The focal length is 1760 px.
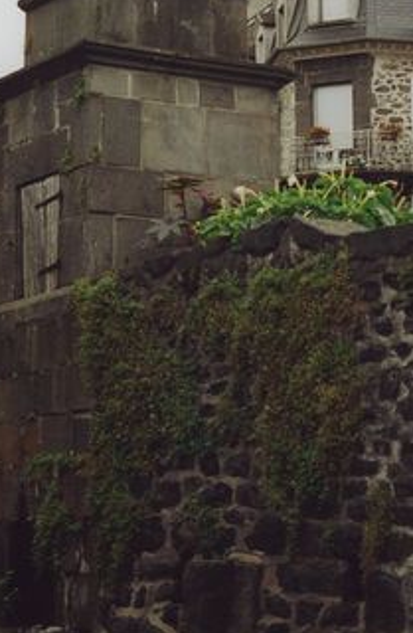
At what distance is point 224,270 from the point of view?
10.3 m

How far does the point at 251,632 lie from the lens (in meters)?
9.64

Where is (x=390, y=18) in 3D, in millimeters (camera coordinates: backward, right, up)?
(-48085, 5072, 8185)

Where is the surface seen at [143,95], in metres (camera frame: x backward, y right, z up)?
(-12.70, -0.46, 1.59)

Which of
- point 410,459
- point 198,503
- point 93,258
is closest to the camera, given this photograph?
point 410,459

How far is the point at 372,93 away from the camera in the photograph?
47.5 meters

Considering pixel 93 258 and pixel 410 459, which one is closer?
pixel 410 459

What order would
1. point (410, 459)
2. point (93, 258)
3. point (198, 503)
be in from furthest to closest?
point (93, 258) > point (198, 503) > point (410, 459)

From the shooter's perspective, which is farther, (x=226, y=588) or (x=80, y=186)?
(x=80, y=186)

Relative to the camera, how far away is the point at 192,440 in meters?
10.4

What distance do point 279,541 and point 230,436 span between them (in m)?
0.76

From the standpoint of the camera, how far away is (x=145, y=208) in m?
12.5

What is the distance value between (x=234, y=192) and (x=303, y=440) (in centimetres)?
334

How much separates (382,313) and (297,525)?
1.27 meters

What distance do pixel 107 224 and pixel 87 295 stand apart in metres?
1.04

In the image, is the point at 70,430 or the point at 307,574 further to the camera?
the point at 70,430

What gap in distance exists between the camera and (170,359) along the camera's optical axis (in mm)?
10621

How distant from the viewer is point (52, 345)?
1211 cm

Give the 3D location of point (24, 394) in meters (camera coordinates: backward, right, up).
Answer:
(-12.53, -1.28, -0.55)

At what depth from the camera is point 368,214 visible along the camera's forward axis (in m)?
10.4

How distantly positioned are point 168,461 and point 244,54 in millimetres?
3932

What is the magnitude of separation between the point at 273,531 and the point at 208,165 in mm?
3971

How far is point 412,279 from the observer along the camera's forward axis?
8713 mm
